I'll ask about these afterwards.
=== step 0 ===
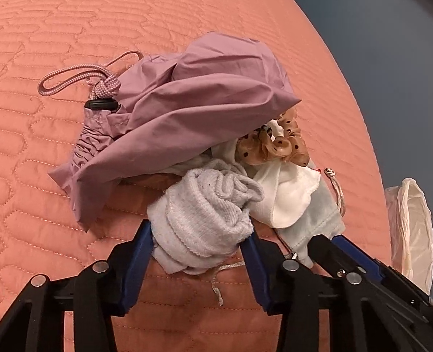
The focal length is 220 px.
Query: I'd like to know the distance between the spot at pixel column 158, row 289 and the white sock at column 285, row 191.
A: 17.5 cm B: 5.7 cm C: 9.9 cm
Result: C
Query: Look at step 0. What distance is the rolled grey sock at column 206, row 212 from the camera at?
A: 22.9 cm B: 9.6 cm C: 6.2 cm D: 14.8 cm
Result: B
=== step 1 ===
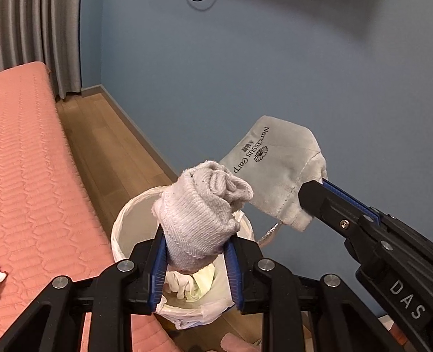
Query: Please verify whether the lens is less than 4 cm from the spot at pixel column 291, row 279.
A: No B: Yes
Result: A
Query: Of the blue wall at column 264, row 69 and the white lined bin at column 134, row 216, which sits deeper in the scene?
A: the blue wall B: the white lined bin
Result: A
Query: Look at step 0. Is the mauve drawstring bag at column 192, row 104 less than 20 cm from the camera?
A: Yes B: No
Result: A
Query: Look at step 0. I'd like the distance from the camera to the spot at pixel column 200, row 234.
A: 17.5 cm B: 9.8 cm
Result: B
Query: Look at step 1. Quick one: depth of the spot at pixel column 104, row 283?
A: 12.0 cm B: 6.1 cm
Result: B
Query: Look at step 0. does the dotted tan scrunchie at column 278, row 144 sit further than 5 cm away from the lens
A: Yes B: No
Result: A
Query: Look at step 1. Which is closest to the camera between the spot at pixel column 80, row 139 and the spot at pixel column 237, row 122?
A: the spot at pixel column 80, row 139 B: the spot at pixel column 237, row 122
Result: B
